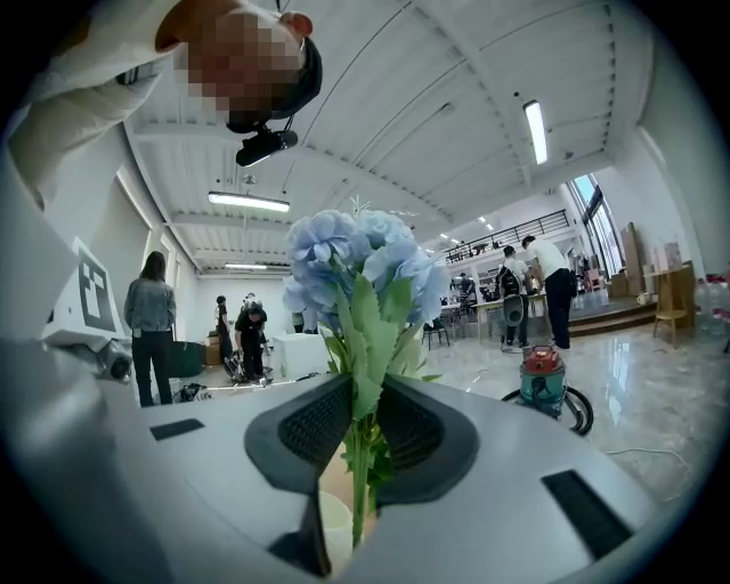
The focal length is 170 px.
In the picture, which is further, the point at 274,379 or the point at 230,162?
the point at 274,379

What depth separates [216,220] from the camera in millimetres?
2552

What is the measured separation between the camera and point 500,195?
9.200 ft

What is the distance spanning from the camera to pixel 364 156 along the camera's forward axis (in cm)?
200.8

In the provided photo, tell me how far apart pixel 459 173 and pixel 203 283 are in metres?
6.84

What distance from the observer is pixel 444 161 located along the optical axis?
2.11m

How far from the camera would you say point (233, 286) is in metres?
4.62

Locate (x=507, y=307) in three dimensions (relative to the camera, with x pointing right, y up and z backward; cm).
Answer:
(212.3, -25.6, -211.5)

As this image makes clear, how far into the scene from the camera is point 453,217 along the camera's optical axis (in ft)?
12.34

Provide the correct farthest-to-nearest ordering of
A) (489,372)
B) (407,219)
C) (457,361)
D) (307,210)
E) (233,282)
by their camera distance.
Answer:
(233,282)
(407,219)
(307,210)
(457,361)
(489,372)

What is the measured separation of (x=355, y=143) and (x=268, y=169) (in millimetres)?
1223

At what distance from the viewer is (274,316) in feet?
16.29

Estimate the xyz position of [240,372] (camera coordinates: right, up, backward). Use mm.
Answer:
(-1920, -1286, -2212)

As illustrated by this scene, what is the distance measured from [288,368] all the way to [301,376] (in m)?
0.29

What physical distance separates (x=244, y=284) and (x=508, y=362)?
645.9cm

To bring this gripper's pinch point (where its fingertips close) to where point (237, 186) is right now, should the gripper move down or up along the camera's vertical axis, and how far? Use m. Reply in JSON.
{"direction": "up", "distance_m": 1.626}

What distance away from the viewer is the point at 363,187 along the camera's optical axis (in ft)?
8.66

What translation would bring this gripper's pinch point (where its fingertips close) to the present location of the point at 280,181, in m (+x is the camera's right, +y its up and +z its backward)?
(-1.241, 1.679, -2.094)

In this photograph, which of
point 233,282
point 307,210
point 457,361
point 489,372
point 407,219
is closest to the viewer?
point 489,372

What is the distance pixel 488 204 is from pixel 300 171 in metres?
3.74

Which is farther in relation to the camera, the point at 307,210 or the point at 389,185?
the point at 307,210

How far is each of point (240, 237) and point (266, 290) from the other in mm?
1979

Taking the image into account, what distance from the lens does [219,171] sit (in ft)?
5.51

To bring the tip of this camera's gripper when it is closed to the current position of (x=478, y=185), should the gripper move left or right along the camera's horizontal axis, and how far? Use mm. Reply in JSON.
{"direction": "right", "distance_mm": 2182}

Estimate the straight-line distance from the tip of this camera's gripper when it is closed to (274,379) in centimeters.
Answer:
300.5

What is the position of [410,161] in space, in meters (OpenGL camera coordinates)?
(0.684, 1.881, -2.136)

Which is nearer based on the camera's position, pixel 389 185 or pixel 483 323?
pixel 389 185
